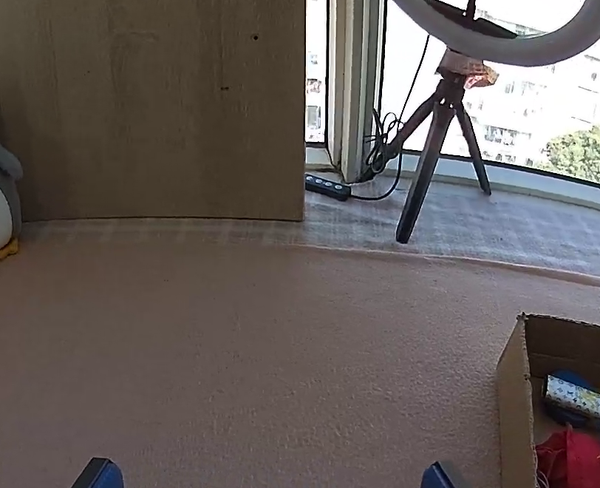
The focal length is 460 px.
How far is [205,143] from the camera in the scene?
19.53 inches

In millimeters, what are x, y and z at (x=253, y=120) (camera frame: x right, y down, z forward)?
(-48, -136, 482)

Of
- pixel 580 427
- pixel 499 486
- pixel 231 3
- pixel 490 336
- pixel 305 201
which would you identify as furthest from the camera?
pixel 305 201

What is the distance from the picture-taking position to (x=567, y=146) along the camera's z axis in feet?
1.996

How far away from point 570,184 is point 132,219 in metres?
0.635

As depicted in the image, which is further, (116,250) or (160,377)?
(116,250)

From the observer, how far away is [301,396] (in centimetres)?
33.0

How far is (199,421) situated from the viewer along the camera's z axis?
0.310 metres

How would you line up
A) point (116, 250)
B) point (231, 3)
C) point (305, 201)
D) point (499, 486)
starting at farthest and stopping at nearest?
1. point (305, 201)
2. point (116, 250)
3. point (231, 3)
4. point (499, 486)

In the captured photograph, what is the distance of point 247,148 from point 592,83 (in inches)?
20.02

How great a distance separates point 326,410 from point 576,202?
0.533m

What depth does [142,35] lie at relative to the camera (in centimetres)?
44.6

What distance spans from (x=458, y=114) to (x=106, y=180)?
0.422 meters

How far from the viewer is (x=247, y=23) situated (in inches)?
17.22

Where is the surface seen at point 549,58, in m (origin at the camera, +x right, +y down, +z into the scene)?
(0.232, -0.187, 0.361)

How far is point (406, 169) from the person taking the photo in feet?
2.053

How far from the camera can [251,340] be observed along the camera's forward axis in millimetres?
376

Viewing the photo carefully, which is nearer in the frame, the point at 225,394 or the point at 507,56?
the point at 225,394

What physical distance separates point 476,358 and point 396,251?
0.159m

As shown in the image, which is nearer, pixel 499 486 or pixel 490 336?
pixel 499 486

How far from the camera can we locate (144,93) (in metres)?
0.475

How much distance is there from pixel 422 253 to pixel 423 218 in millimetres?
75

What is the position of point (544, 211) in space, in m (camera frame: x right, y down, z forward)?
(0.344, -0.062, 0.584)
